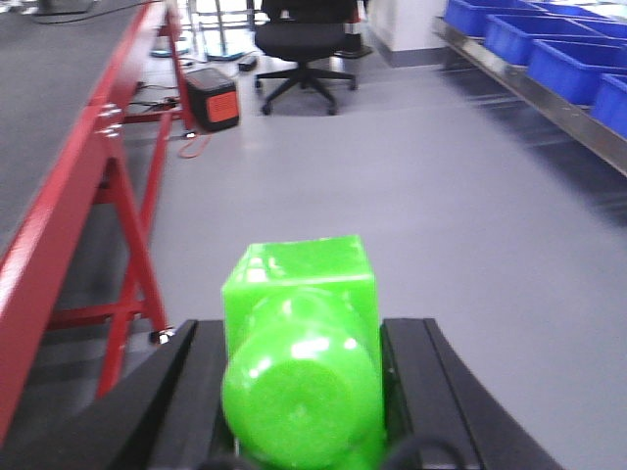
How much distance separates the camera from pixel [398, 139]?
244.3 cm or so.
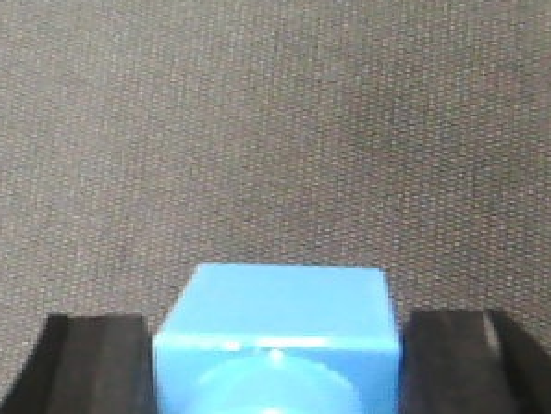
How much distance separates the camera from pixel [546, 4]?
26.4 cm or so.
